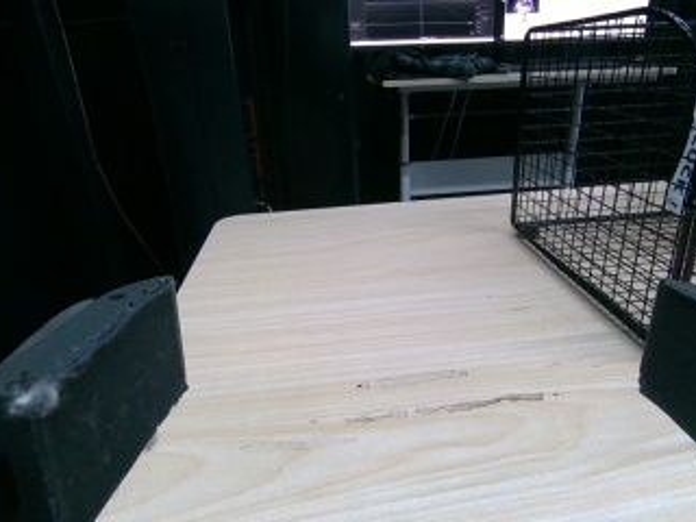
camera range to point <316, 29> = 1.52 metres
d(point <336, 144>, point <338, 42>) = 0.33 metres
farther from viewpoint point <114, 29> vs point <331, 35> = Point <331, 35>
